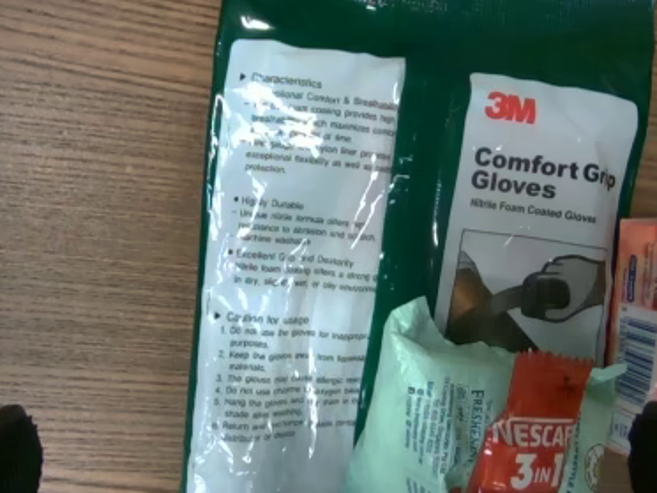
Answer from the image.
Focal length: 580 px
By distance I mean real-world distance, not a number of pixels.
The Euclidean distance from point <497, 490> to point <472, 255> measures 7 cm.
Measured from the camera, point <472, 255> is 17 cm away.
The range from the camera to point <521, 135> is 17 cm.
Looking at point <497, 490> and point <101, 467>, what sits nearer the lens is point <497, 490>.
The distance from the camera to point <309, 278> is 17 cm.
Measured from the camera, point <631, 16> is 18 cm away.
